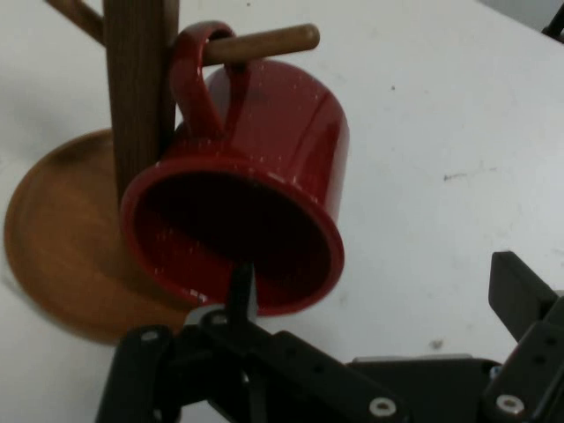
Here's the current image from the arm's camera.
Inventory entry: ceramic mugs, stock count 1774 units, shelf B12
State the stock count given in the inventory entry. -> The stock count is 1774 units.
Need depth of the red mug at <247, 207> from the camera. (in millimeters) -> 288 millimetres.
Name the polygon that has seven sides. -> A heptagon
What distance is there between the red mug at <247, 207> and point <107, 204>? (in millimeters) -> 85 millimetres.
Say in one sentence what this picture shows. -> The picture shows a black gripper close to a red mug hanging on a wooden stand over a white surface.
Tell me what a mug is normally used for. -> Drinking hot beverages
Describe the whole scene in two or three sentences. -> A glossy red mug hangs by its handle from a peg on a wooden stand with a round base. The stand sits on a white surface that has a few small marks. Black gripper parts with visible screws reach in along the bottom of the view.
